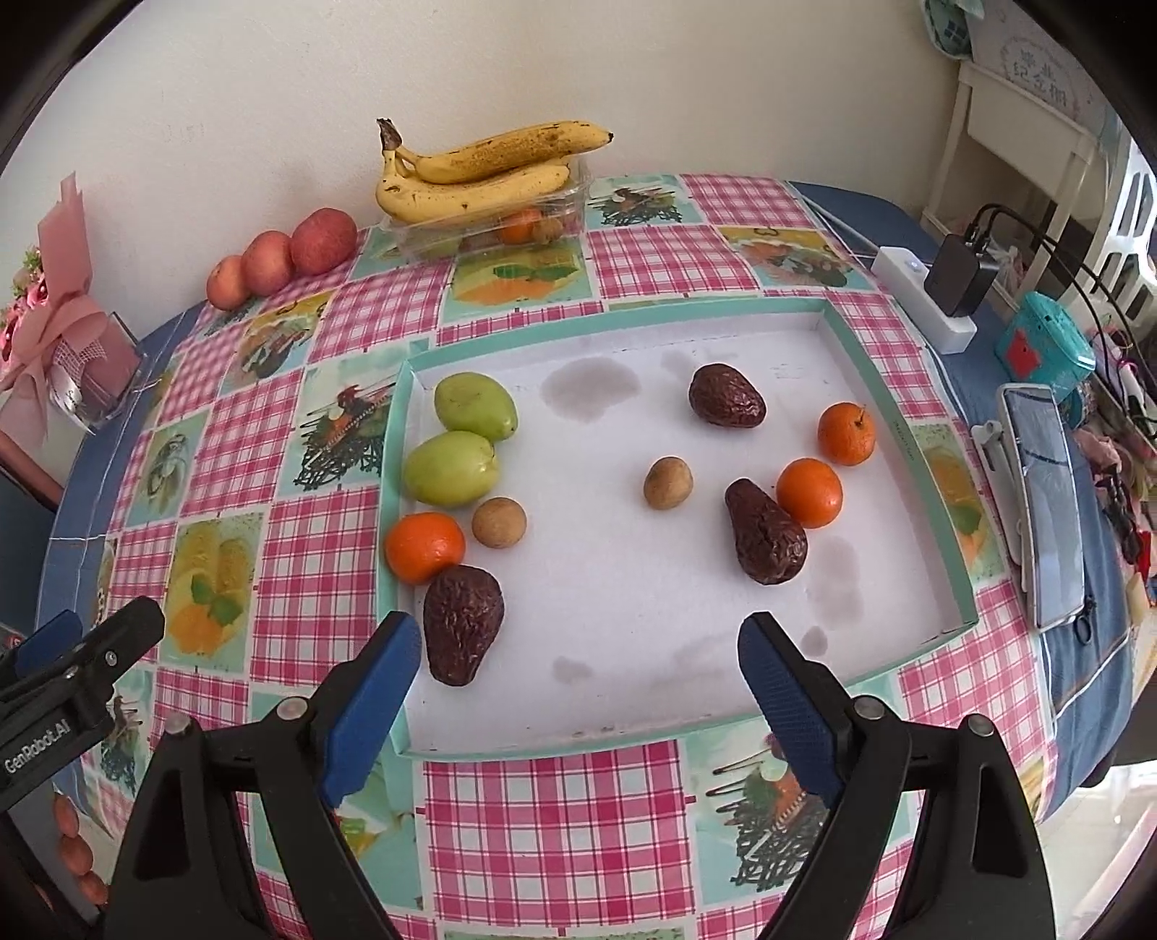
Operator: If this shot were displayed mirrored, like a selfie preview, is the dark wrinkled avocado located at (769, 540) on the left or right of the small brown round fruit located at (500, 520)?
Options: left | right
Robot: left
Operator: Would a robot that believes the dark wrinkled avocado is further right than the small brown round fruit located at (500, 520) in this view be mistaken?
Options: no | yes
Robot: no
